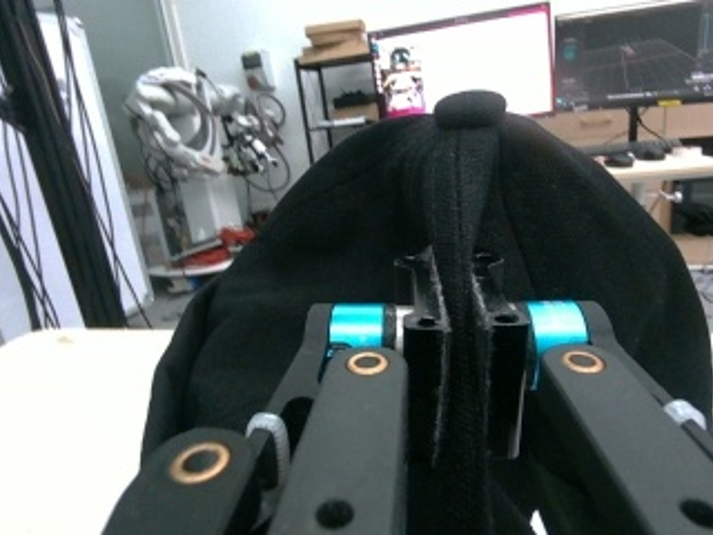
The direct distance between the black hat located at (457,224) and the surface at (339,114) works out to 3.43 meters.
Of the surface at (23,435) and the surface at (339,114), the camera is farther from the surface at (339,114).
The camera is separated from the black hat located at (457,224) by 0.11 meters.
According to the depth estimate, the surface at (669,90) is 1.55 meters from the camera.
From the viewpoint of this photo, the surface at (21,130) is 1.30 meters away.
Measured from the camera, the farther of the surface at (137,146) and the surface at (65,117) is the surface at (137,146).
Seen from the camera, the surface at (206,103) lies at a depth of 3.05 meters.
